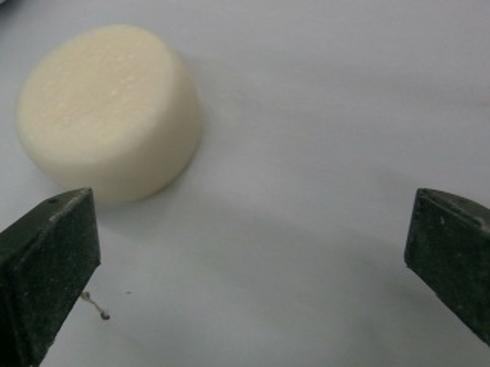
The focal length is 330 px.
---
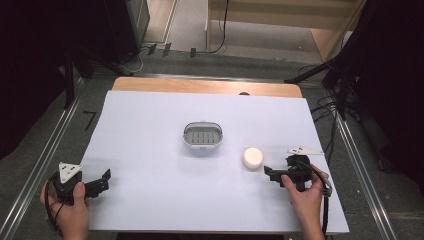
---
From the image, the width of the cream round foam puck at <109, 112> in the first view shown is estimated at 61 mm.
